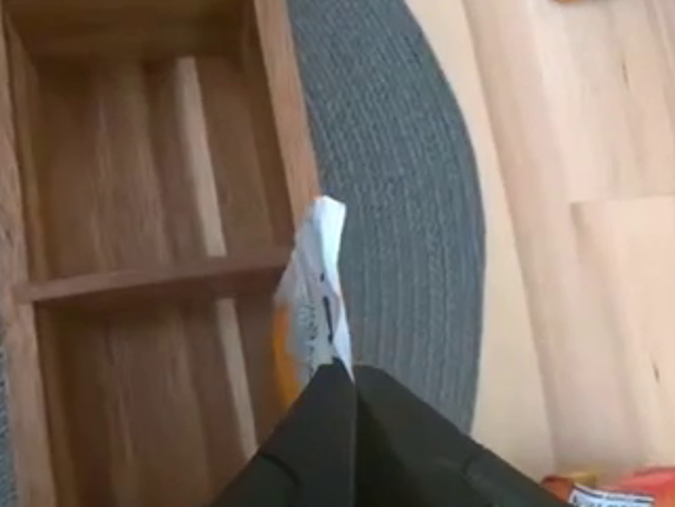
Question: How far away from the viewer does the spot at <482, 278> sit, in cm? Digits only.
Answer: 22.5

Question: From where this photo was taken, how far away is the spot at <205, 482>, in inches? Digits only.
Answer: 7.3

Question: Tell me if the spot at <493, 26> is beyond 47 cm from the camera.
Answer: no

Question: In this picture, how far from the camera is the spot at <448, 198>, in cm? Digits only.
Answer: 22.9

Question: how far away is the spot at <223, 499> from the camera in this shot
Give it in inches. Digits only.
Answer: 2.5

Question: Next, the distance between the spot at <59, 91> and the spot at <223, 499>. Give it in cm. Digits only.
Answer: 17.2

